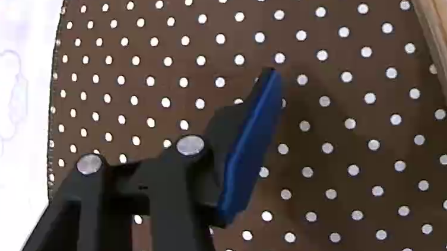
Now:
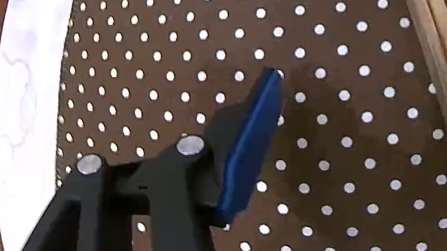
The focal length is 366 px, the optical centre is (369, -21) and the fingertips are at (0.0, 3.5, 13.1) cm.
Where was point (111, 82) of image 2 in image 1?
[106, 69]
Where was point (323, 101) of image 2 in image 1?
[326, 83]
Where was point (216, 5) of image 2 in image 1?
out of view
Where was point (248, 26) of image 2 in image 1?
[248, 10]
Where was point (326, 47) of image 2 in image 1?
[327, 29]
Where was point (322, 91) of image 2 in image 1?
[324, 73]
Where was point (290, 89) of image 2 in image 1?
[292, 73]
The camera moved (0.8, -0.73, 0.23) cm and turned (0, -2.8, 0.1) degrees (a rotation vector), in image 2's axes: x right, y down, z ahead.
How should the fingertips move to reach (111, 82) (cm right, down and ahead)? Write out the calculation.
Same point in image 1: (106, 69)
Lens distortion: too large to triangulate
Depth ≈ 14.6 cm
Right of the camera ≈ -13.0 cm
Down from the camera ≈ 5.2 cm
From the fingertips = (right, down, depth) - fingertips = (-13.0, 5.2, 14.6) - (0.0, 3.5, 13.1) = (-13.0, 1.7, 1.5) cm
Between the fingers? no
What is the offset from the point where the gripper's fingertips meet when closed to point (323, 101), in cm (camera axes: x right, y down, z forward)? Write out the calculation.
Same point in image 1: (326, 83)
Lens distortion: small
With the camera's turn undone = (326, 83) rotated by (0, 2.8, -0.1) degrees = (344, 83)
Parallax in x = 344 - 323 = 21 px
Pixels from centre = 344 - 369 = -25 px
Depth = (focal length · move right - pixels from centre · move ahead) / parallax = (366 · 0.8 - (-25) · 0.23) / 21 = (292.8 - (-5.75)) / 21 = 298.55 / 21 = 14.2 cm
Right of the camera ≈ -1.8 cm
Down from the camera ≈ 4.9 cm
From the fingertips = (right, down, depth) - fingertips = (-1.8, 4.9, 14.2) - (0.0, 3.5, 13.1) = (-1.8, 1.4, 1.1) cm
Between the fingers? maybe
